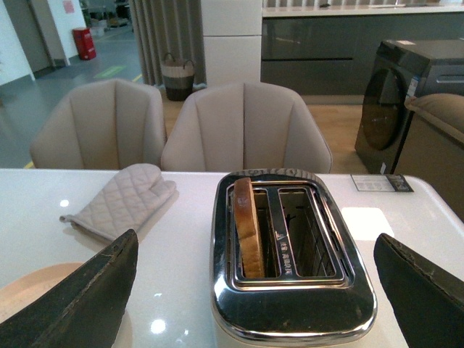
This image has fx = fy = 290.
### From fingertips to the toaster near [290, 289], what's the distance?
Close to 0.178 m.

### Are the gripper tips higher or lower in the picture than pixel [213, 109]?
In the picture, the gripper tips appear lower than pixel [213, 109].

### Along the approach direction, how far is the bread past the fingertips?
0.145 m ahead.

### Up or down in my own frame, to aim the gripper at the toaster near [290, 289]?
It's down in the gripper's frame.

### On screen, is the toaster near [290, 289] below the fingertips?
Yes.

